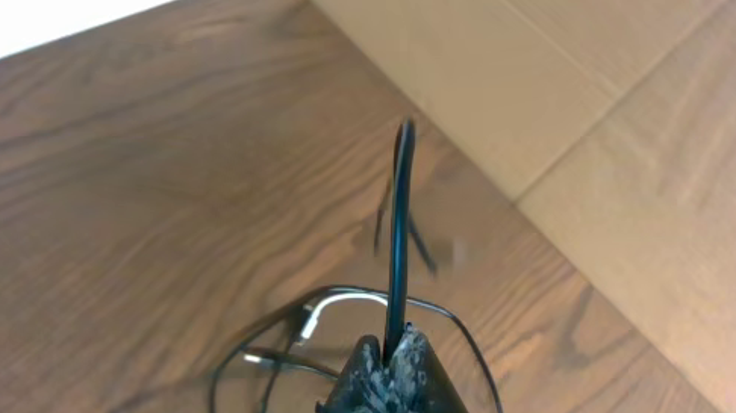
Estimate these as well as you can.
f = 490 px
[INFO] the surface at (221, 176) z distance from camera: 47.5 centimeters
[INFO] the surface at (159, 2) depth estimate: 55.7 centimeters
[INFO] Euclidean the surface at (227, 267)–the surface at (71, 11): 30.3 centimeters
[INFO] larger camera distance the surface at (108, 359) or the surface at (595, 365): the surface at (595, 365)
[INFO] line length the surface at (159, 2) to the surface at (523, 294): 50.6 centimeters
